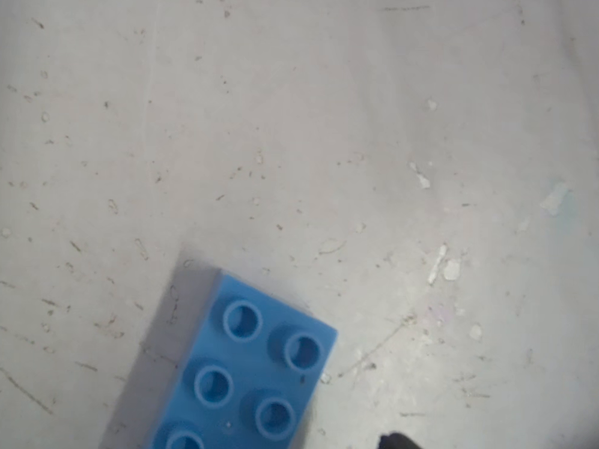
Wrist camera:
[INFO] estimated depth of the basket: not in frame
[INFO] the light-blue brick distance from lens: 101 millimeters
